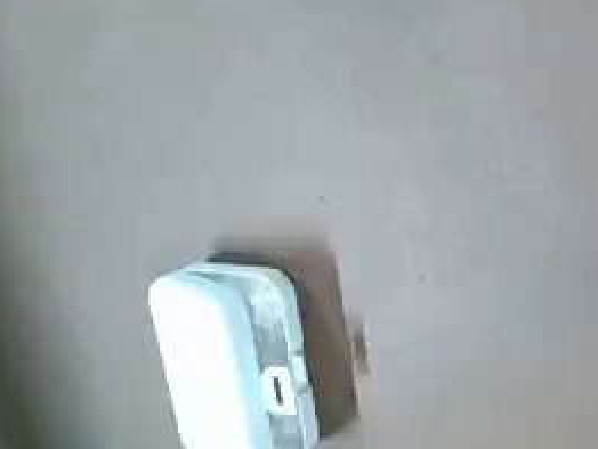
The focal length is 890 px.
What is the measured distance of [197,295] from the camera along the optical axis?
0.452 m

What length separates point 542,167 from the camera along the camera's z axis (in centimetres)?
36.7

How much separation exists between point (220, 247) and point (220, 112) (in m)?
0.074

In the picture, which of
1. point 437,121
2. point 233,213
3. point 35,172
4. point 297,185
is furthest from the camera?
point 35,172

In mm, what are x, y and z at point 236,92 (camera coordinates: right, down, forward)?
(-29, -65, 455)

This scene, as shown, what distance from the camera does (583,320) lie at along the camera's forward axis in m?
0.376

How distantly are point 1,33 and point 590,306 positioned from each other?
1.203 feet

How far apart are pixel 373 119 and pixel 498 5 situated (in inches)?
3.19

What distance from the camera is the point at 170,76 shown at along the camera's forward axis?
0.477 metres

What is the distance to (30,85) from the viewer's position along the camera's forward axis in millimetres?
541

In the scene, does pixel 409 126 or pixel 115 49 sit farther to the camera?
pixel 115 49

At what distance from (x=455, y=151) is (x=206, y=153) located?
0.477 feet

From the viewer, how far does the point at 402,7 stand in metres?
0.385

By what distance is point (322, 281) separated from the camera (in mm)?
458

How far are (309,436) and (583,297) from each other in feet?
0.589

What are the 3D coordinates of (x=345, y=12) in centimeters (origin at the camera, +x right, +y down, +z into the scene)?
(2.2, -9.4, 40.3)

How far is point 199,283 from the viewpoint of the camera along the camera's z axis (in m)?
0.458

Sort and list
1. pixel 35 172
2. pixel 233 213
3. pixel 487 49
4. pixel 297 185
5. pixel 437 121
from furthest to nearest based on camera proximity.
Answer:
1. pixel 35 172
2. pixel 233 213
3. pixel 297 185
4. pixel 437 121
5. pixel 487 49

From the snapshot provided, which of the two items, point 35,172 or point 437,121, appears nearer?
point 437,121

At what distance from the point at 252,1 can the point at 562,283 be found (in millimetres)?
196

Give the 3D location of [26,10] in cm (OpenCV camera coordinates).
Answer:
(-14.6, -11.6, 52.4)

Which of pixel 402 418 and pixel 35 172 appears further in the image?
pixel 35 172

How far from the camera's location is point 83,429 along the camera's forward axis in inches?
24.41
